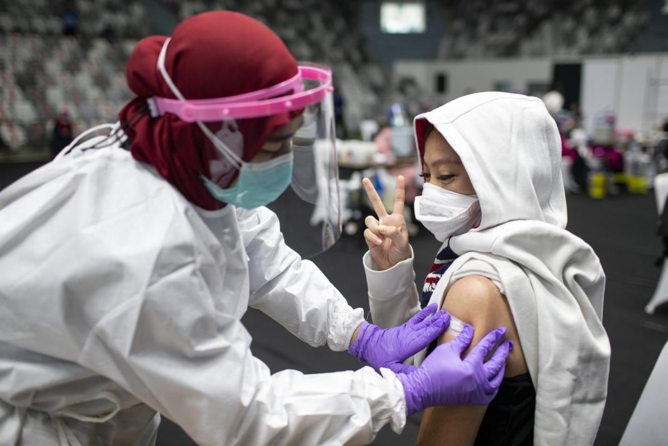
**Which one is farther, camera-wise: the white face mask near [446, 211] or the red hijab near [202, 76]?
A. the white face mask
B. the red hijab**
A

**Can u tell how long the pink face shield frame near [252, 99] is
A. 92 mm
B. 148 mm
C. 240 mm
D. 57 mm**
C

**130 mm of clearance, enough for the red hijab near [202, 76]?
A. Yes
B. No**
B

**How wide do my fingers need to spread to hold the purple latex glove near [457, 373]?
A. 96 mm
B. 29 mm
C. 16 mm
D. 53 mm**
A

